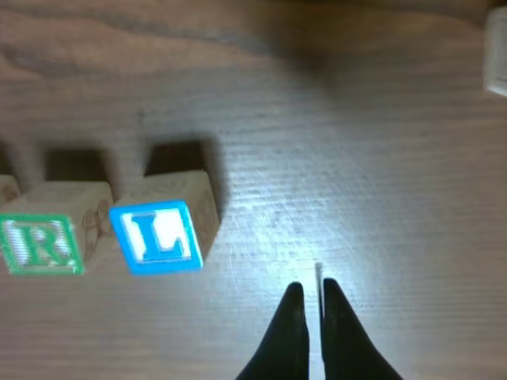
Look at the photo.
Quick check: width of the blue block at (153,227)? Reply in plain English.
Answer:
It's about 3 cm across.
